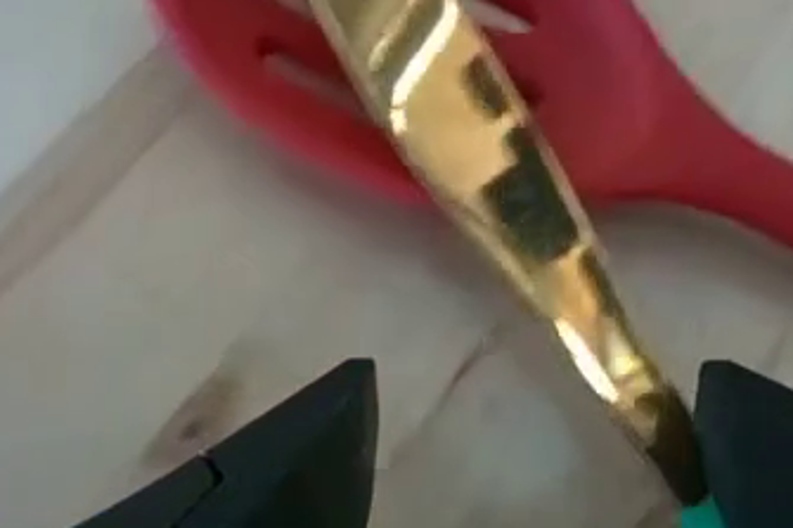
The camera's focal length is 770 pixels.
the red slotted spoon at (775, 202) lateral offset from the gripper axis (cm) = right 4
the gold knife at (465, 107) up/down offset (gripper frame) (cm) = up 4
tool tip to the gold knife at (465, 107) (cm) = 4
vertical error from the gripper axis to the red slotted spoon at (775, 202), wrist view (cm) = up 2
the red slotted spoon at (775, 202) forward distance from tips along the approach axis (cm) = 2
